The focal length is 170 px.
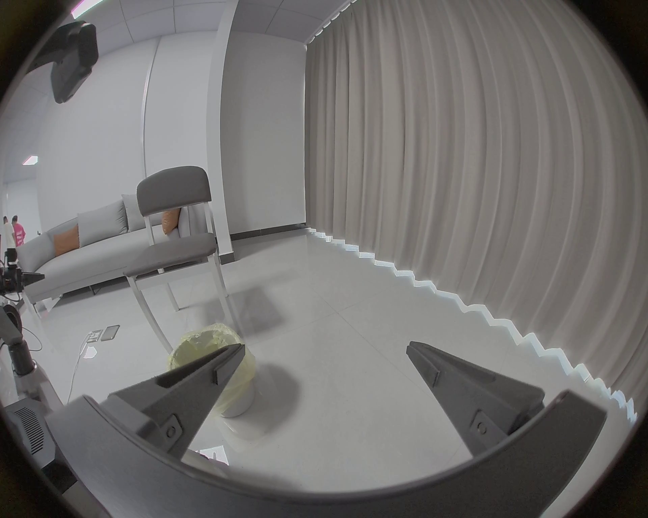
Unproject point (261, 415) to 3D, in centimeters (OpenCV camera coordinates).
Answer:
(-20.3, 50.9, 43.3)

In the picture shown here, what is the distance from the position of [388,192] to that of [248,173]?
5.505 feet

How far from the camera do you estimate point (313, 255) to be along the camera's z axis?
1.66m

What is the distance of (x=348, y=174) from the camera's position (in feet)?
5.17

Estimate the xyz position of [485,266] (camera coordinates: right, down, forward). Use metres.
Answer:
(0.899, 0.039, 0.757)

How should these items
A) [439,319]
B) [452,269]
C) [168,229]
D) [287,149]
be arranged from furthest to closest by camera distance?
[287,149], [168,229], [452,269], [439,319]

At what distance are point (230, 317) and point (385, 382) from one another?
2.320ft

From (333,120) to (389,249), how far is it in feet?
4.89

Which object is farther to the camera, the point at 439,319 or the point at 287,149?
the point at 287,149

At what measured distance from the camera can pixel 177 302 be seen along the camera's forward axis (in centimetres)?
93.8

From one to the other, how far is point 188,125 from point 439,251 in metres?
2.73

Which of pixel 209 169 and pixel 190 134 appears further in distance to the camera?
pixel 190 134

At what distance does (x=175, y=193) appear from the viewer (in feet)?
2.24

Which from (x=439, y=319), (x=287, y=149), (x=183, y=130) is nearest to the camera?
(x=439, y=319)

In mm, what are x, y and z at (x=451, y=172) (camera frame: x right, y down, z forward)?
(765, -526, 837)

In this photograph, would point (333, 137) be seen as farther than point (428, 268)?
Yes

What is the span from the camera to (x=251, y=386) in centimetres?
46.9

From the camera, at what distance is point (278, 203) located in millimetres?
2256

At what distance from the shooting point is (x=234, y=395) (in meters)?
0.36

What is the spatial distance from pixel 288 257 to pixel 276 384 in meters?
1.19

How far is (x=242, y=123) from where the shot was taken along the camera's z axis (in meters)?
1.67

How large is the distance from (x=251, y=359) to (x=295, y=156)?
7.922 feet

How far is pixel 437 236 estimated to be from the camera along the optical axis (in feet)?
3.33
